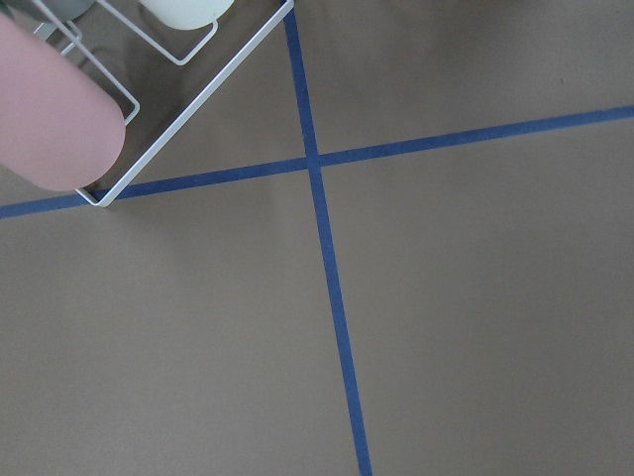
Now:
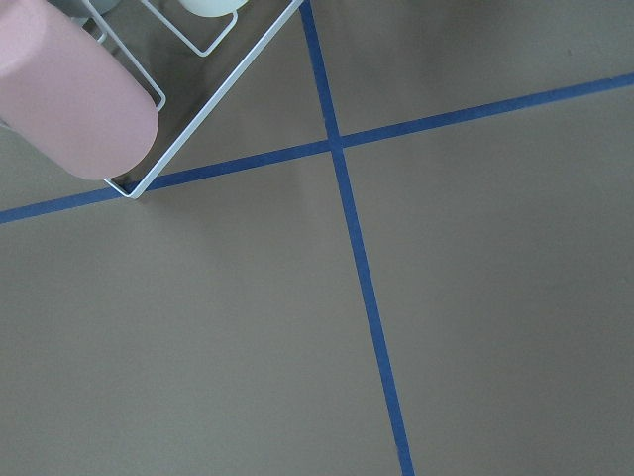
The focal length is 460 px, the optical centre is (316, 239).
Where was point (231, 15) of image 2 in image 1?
[211, 25]
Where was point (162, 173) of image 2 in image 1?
[133, 182]
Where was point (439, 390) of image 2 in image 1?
[404, 421]
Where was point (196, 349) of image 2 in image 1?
[159, 365]
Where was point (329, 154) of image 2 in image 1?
[306, 172]
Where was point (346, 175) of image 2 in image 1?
[322, 195]
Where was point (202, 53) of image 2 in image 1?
[179, 61]
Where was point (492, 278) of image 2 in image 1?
[467, 310]
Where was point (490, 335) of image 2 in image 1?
[461, 368]
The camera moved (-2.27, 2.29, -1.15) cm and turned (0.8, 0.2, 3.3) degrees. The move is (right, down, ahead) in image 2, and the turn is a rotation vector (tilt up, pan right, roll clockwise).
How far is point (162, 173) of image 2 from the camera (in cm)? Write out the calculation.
In image 1: (133, 182)
Lens distortion: small
Corrected for the turn = (133, 182) rotated by (-0.8, -0.2, -3.3) degrees = (129, 199)
Shift in x = 129 - 162 = -33 px
Pixels from centre = 129 - 316 = -187 px
Depth = (focal length * move right - pixels from centre * move ahead) / shift = (460 * (-2.27) - (-187) * (-1.15)) / (-33) = (-1044.2 - 215.05) / (-33) = -1259.25 / (-33) = 38.2 cm
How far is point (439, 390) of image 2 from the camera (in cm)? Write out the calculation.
In image 1: (404, 421)
Lens distortion: small
Corrected for the turn = (404, 421) rotated by (-0.8, -0.2, -3.3) degrees = (413, 423)
Shift in y = 423 - 390 = 33 px
Pixels from centre = 423 - 239 = 184 px
Depth = (focal length * move down - pixels from centre * move ahead) / shift = (460 * 2.29 - 184 * (-1.15)) / 33 = (1053.4 - (-211.6)) / 33 = 1265 / 33 = 38.3 cm
